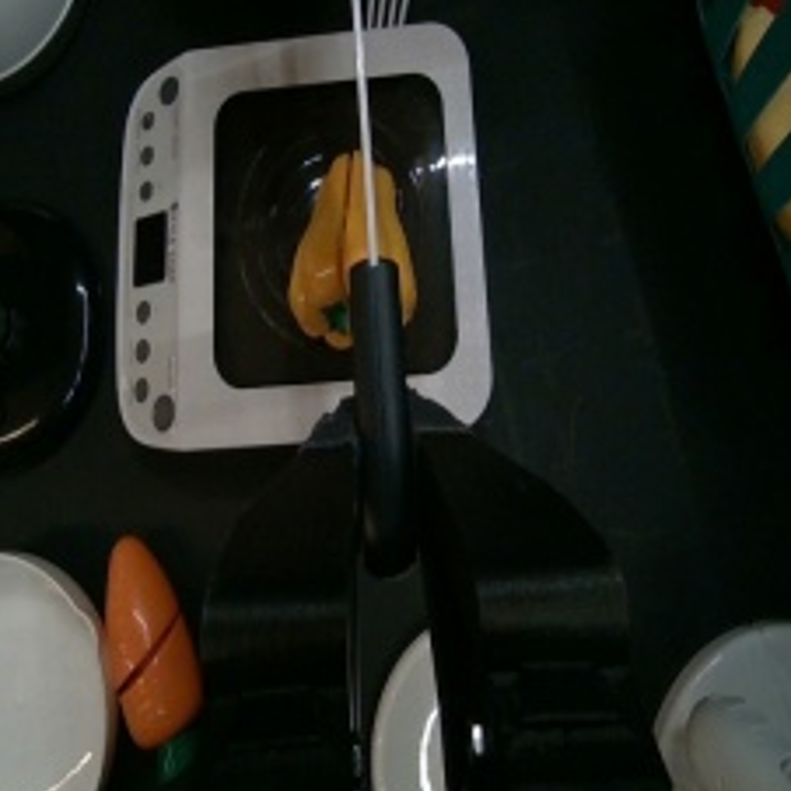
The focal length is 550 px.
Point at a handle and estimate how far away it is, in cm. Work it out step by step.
Pixel: (383, 404)
Opposite edges: (359, 420), (408, 416)
Span in the image = √((408 − 359)² + (420 − 416)²) = 49 px
Real span ≈ 1.0 cm
Depth = focal length × real span / span in the image = 550 × 1.0 / 49 = 11.2 cm
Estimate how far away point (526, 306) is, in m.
0.27
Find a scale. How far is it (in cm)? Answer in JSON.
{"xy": [229, 148], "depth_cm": 26.7}
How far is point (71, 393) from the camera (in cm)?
28.0
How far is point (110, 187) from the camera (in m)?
0.30
